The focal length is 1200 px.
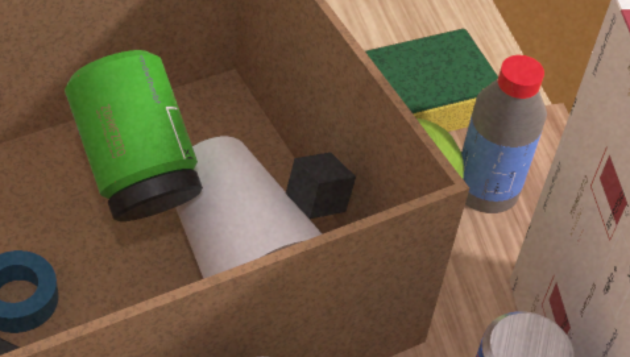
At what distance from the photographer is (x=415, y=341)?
0.835m

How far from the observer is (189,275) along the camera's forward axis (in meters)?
0.859

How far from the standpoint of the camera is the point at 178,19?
922 millimetres

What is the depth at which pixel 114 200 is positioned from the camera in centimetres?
77.7

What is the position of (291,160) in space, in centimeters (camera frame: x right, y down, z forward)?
(-1.8, -1.4, 93.7)

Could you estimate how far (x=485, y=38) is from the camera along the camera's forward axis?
1.053 metres

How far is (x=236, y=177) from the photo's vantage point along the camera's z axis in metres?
0.815

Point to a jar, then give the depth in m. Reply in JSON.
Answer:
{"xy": [133, 135], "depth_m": 0.768}

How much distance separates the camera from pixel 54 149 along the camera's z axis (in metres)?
0.924

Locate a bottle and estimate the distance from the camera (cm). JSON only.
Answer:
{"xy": [504, 136], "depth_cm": 85.7}

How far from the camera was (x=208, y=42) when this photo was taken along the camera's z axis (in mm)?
958

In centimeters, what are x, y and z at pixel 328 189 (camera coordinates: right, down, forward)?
(0.9, 0.7, 79.8)
